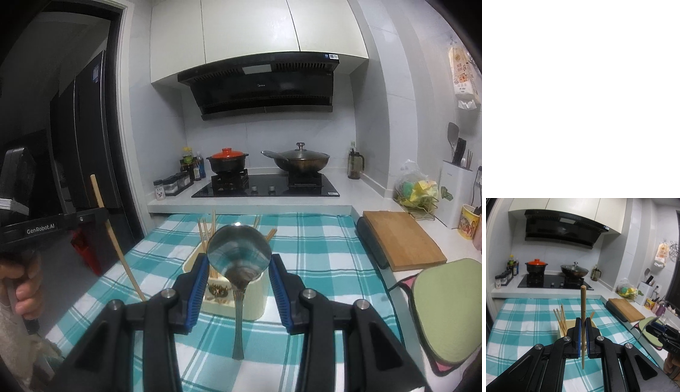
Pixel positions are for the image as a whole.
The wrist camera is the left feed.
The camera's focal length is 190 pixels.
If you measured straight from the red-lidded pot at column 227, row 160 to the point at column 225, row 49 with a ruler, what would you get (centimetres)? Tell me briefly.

Straight line: 63.9 centimetres.

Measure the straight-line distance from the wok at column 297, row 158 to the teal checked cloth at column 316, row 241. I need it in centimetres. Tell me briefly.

Somewhere around 43.7 centimetres.

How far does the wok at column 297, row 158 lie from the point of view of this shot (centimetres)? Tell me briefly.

83.7 centimetres or so.

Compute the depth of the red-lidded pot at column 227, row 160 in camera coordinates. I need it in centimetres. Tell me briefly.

99.3 centimetres, roughly.

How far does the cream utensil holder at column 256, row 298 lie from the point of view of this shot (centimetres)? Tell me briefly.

Estimated at 32.0 centimetres.

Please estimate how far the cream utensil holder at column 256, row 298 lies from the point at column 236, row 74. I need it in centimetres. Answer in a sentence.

I get 108.7 centimetres.

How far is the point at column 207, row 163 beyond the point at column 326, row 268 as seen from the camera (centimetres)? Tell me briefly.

93.9 centimetres, approximately.

